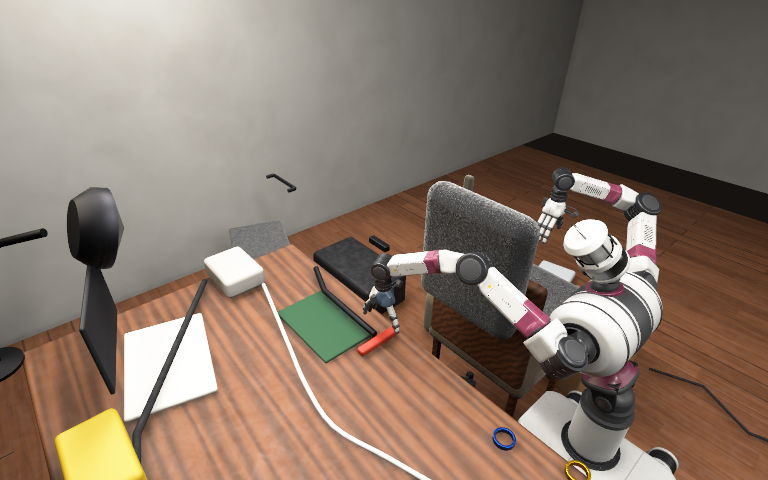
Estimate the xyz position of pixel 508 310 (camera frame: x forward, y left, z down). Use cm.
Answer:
(124.0, -35.4, 20.1)

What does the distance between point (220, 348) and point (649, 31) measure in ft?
18.319

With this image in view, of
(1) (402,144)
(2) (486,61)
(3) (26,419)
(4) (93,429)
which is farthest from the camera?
(2) (486,61)

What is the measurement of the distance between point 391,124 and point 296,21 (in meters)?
1.289

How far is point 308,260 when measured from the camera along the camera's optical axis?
2.107 metres

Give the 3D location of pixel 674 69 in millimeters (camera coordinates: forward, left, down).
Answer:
(4844, -3230, -1896)

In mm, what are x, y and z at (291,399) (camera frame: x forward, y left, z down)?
(1439, 306, 527)

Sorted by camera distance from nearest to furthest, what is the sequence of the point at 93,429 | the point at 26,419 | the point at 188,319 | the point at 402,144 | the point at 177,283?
the point at 93,429 → the point at 188,319 → the point at 26,419 → the point at 177,283 → the point at 402,144

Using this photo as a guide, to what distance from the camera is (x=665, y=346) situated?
8.952 feet

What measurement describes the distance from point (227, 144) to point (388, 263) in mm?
2097

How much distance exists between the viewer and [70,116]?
7.825 ft

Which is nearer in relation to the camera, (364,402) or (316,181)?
(364,402)

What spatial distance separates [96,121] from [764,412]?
13.144 ft

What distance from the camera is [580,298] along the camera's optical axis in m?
1.274

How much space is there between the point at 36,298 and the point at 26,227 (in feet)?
1.552

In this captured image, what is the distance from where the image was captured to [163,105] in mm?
2672

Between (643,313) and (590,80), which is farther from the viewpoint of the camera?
(590,80)

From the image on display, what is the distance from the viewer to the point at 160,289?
3.120 metres

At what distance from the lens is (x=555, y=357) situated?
1.164 m

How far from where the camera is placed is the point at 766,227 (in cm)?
400.4

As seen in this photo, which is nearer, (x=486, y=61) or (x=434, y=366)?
(x=434, y=366)

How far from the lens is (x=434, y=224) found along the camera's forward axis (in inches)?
64.71

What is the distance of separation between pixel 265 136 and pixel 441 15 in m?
1.965
